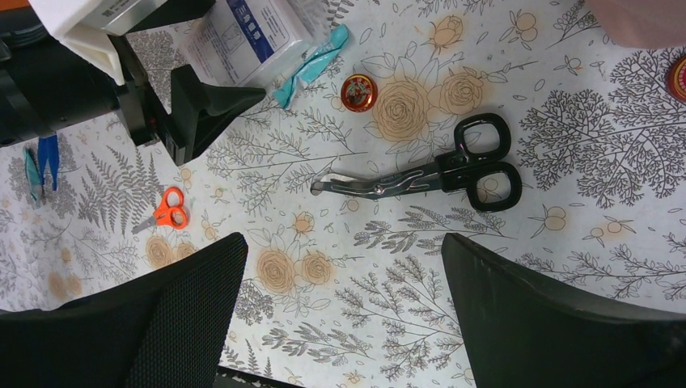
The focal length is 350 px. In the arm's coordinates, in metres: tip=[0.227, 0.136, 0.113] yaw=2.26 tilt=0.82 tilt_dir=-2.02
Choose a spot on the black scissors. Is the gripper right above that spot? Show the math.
Black scissors: at (460, 167)
Going straight down, the gripper lands at: (410, 202)
Offset right in the picture ≈ 0.034 m
Offset up in the picture ≈ 0.025 m
Picture right, in the arm's axes = (cos(yaw), sin(yaw)) = (cos(2.26), sin(2.26)) = (-0.636, 0.772)
Picture up, in the arm's axes = (-sin(yaw), cos(yaw)) = (-0.772, -0.636)
Move = offset right * picture right + offset up * picture up = 0.034 * (-0.636, 0.772) + 0.025 * (-0.772, -0.636) = (-0.041, 0.010) m
New position = tip + move = (0.227, 0.136) + (-0.041, 0.010) = (0.186, 0.146) m
Length of the move = sqrt((-0.041)^2 + 0.010^2) = 0.042 m
Lined up (within 0.02 m)? 0.042 >= 0.02, so no
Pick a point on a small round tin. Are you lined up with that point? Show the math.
Small round tin: at (358, 90)
Going straight down, the gripper lands at: (410, 202)
Offset right in the picture ≈ -0.036 m
Offset up in the picture ≈ 0.078 m
Picture right, in the arm's axes = (cos(yaw), sin(yaw)) = (cos(2.26), sin(2.26)) = (-0.636, 0.772)
Picture up, in the arm's axes = (-sin(yaw), cos(yaw)) = (-0.772, -0.636)
Move = offset right * picture right + offset up * picture up = -0.036 * (-0.636, 0.772) + 0.078 * (-0.772, -0.636) = (-0.037, -0.077) m
New position = tip + move = (0.227, 0.136) + (-0.037, -0.077) = (0.190, 0.059) m
Length of the move = sqrt((-0.037)^2 + (-0.077)^2) = 0.085 m
Lined up (within 0.02 m)? 0.085 >= 0.02, so no
